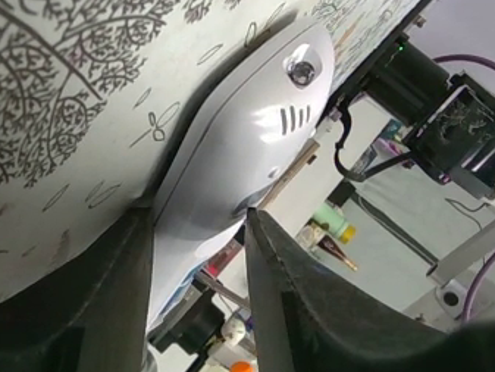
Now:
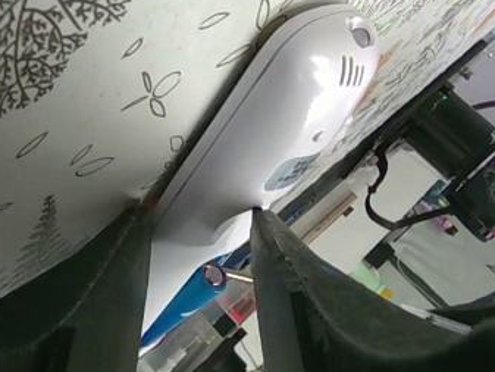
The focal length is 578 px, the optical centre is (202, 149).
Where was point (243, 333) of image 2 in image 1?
[219, 284]
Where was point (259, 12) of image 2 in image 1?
[247, 34]
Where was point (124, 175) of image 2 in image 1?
[127, 195]
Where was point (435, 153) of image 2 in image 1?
[395, 103]
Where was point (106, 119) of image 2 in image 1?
[116, 158]
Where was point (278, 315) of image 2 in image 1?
on the gripper
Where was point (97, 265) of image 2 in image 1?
on the gripper
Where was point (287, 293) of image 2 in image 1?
on the gripper
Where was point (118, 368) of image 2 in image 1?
on the gripper
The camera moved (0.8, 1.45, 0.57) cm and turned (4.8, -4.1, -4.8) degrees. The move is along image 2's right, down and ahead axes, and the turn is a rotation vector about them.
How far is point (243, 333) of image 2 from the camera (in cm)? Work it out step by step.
Same point in image 1: (219, 284)
Lens distortion: small
Without the rotation = (219, 284) rotated by (-4.8, 4.1, 4.8) degrees = (248, 340)
Parallax in y = 340 − 333 = 7 px, too small to triangulate
Depth ≈ 113.1 cm
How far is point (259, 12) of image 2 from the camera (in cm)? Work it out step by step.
Same point in image 1: (247, 34)
Lens distortion: small
Without the rotation = (247, 34) rotated by (-4.8, 4.1, 4.8) degrees = (295, 89)
Parallax in y = 89 − 12 = 77 px
Pixels from centre = 89 − 149 = -60 px
Depth = (focal length × move down − pixels from centre × move ahead) ÷ parallax = (578 × 1.45 − (-60) × 0.57) ÷ 77 = (838.1 − (-34.2)) ÷ 77 = 872.3 ÷ 77 = 11.3 cm
